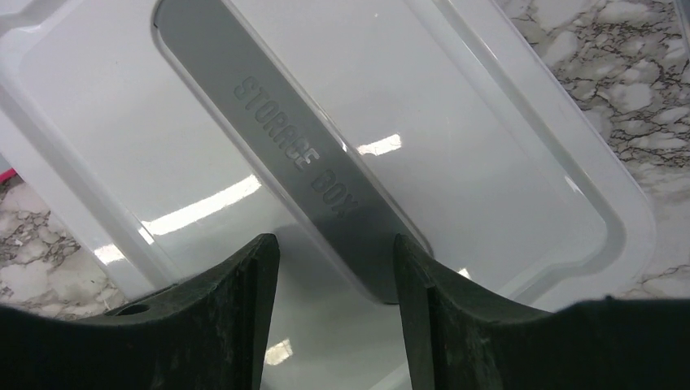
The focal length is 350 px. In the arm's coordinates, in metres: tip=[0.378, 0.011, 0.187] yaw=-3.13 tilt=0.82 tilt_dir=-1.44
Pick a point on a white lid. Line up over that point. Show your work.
White lid: pixel (422, 76)
Spot straight below the gripper: (337, 238)
Offset right in the picture: about 0.037 m
Offset up in the picture: about 0.070 m
Picture right, in the arm's axes = (cos(yaw), sin(yaw)) = (cos(-3.13), sin(-3.13)) = (-1.000, -0.012)
Picture up, in the arm's axes = (-sin(yaw), cos(yaw)) = (0.012, -1.000)
Move = offset right * picture right + offset up * picture up = 0.037 * (-1.000, -0.012) + 0.070 * (0.012, -1.000) = (-0.036, -0.070) m
Target = tip + move = (0.378, 0.011) + (-0.036, -0.070) = (0.342, -0.059) m
Length of the move = sqrt((-0.036)^2 + (-0.070)^2) = 0.079 m
Lined up before moving (within 0.02 m)? 0.079 >= 0.02, so no
